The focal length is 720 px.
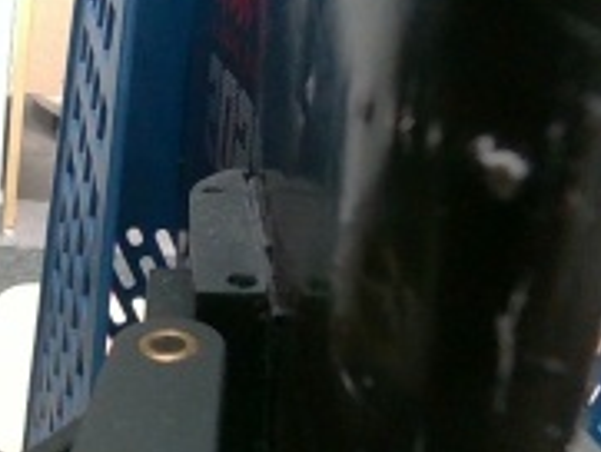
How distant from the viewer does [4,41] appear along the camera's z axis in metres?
1.313

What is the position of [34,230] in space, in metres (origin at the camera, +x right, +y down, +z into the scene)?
(-0.602, 0.012, 1.566)

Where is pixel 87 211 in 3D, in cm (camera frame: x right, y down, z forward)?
(-5.0, -0.3, 16.3)

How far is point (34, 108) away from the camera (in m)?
1.992

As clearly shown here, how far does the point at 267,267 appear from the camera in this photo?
0.091m

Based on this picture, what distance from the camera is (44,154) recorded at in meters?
1.866

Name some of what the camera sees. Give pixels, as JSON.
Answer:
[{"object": "dark cover", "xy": [486, 204]}]

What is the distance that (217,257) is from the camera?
0.303 feet

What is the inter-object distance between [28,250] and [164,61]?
54.46 inches

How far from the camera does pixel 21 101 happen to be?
1.382 m

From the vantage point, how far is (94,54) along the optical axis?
17.1 cm

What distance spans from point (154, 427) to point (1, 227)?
158.5cm

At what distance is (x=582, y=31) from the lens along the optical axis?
4.2 centimetres

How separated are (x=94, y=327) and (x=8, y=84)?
1364mm
